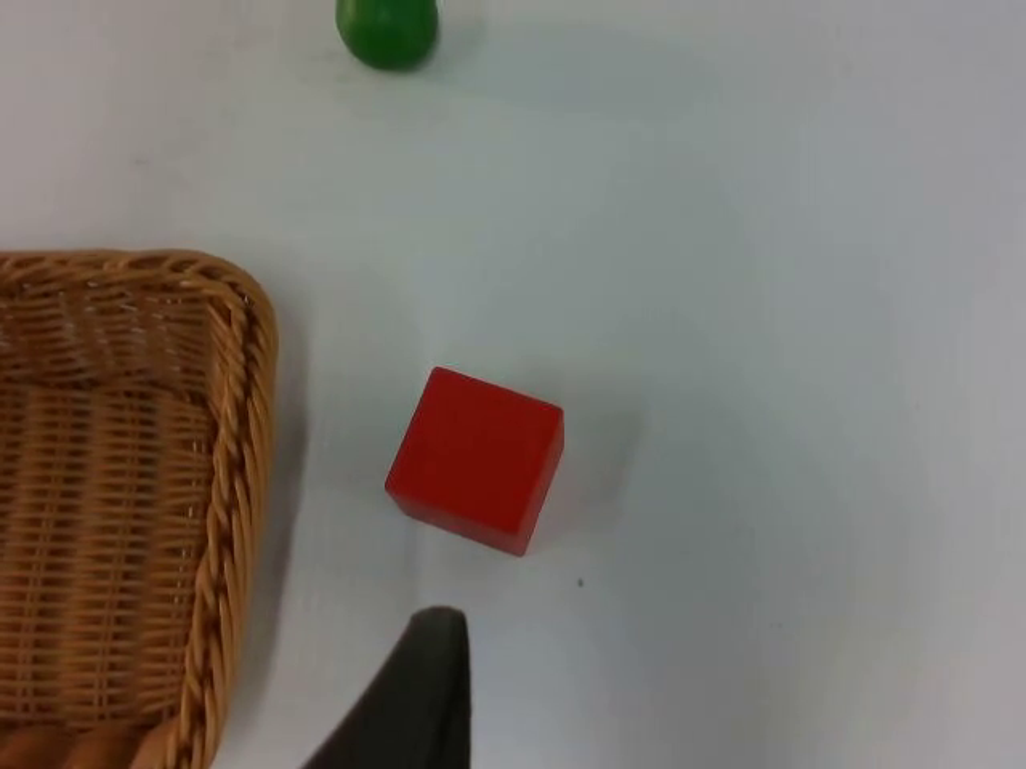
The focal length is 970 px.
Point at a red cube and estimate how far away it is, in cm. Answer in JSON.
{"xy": [475, 463], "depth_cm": 33.5}
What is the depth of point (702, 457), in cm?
38.2
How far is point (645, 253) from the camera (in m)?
0.412
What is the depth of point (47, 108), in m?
0.448
